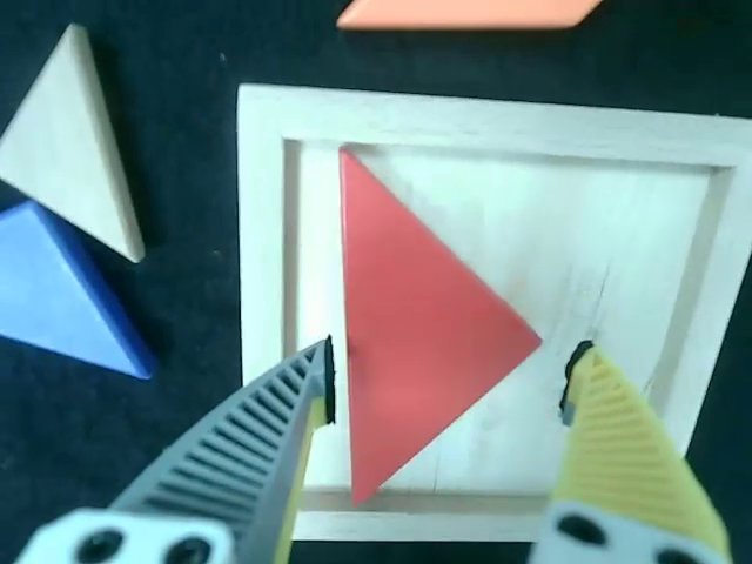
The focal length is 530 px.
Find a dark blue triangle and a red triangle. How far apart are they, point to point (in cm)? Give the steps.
Dark blue triangle: at (59, 295), depth ≈ 12.2 cm
Red triangle: at (411, 341), depth ≈ 12.9 cm
Gap in the image plane ≈ 8.1 cm
Depth gap = 12.9 - 12.2 = 0.7 cm
Distance = √(gap in the image plane² + depth gap²) = √(8.1² + 0.7²) = 8.1 cm
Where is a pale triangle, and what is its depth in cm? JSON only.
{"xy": [65, 141], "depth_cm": 11.2}
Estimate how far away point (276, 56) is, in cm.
11.6
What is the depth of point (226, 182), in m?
0.123
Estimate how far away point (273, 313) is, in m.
0.129
